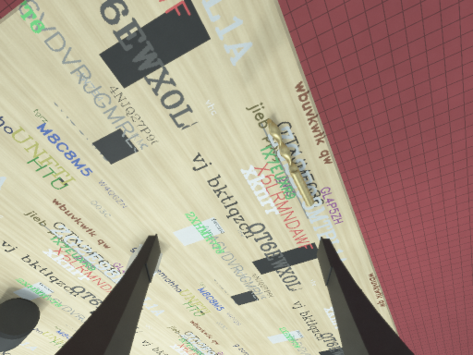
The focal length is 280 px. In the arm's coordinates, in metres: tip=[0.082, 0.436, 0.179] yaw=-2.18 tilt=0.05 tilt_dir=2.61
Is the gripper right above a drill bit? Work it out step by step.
Drill bit: at (291, 164)
Where the gripper would land: (239, 154)
Offset right in the image ≈ 0.037 m
Offset up in the image ≈ -0.004 m
Image right, in the arm's axes = (cos(yaw), sin(yaw)) = (cos(-2.18), sin(-2.18)) = (-0.572, -0.820)
Image up, in the arm's axes = (-sin(yaw), cos(yaw)) = (0.820, -0.572)
Move = offset right × image right + offset up × image up = 0.037 × (-0.572, -0.820) + (-0.004) × (0.820, -0.572) = (-0.024, -0.028) m
New position = tip + move = (0.082, 0.436) + (-0.024, -0.028) = (0.058, 0.408) m
Length of the move = √((-0.024)² + (-0.028)²) = 0.037 m
Lined up (within 0.02 m)? 0.037 ≥ 0.02, so no
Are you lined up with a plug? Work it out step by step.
Plug: at (17, 322)
Where the gripper would land: (239, 154)
Offset right in the image ≈ -0.226 m
Offset up in the image ≈ -0.190 m
Image right, in the arm's axes = (cos(yaw), sin(yaw)) = (cos(-2.18), sin(-2.18)) = (-0.572, -0.820)
Image up, in the arm's axes = (-sin(yaw), cos(yaw)) = (0.820, -0.572)
Move = offset right × image right + offset up × image up = -0.226 × (-0.572, -0.820) + (-0.190) × (0.820, -0.572) = (-0.027, 0.294) m
New position = tip + move = (0.082, 0.436) + (-0.027, 0.294) = (0.055, 0.730) m
Length of the move = √((-0.027)² + 0.294²) = 0.295 m
Lined up (within 0.02 m)? 0.295 ≥ 0.02, so no
